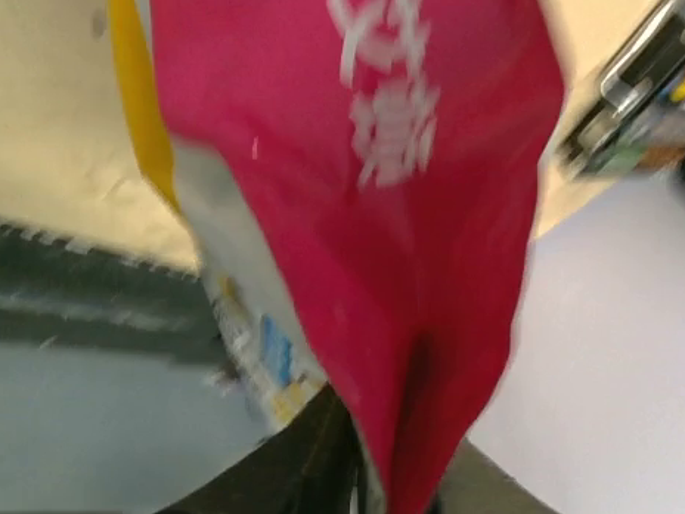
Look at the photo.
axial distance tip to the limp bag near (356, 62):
0.7 in
